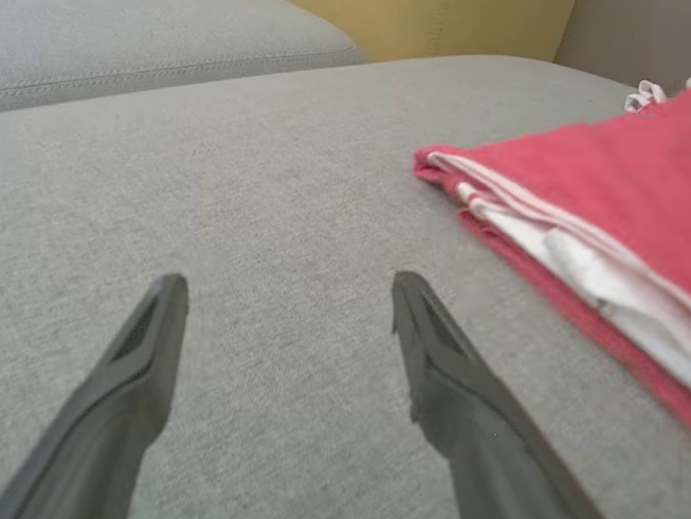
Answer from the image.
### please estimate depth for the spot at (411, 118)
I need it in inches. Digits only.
12.9

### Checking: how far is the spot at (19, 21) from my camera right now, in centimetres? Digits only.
48.2

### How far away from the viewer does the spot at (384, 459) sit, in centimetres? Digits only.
13.7

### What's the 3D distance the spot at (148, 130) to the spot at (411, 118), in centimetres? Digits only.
15.9

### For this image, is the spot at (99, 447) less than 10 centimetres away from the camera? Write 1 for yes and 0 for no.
1

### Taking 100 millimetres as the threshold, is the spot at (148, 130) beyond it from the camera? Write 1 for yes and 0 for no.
1

